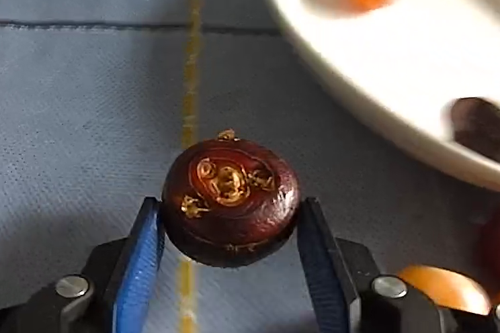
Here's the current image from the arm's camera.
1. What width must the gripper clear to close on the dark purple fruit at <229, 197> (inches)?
1.5
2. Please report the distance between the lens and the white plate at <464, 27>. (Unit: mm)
255
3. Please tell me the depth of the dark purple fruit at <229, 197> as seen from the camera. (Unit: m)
0.111
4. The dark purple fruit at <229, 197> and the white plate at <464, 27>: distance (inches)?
9.3
